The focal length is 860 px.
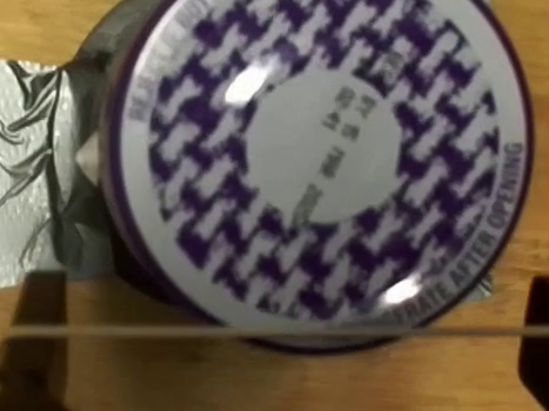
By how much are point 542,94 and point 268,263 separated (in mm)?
175

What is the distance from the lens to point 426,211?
0.461 feet

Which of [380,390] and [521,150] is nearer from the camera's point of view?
[521,150]

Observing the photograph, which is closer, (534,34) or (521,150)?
(521,150)

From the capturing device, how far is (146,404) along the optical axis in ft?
0.901

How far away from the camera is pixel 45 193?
0.852 feet

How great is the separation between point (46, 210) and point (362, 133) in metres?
0.149

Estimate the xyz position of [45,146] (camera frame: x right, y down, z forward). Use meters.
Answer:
(-0.070, -0.018, 0.258)

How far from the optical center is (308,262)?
0.452 ft

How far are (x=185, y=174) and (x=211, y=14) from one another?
25 mm

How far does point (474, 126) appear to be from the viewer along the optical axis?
140 millimetres

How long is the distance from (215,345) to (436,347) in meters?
0.071

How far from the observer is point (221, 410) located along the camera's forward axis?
0.279 metres

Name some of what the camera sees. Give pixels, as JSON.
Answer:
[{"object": "rubber band", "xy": [132, 330]}]

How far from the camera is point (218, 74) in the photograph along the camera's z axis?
0.133m

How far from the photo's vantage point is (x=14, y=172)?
0.258 meters

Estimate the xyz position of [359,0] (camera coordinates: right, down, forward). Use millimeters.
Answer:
(13, -32, 136)

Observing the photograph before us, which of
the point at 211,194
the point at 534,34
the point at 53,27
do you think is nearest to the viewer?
the point at 211,194
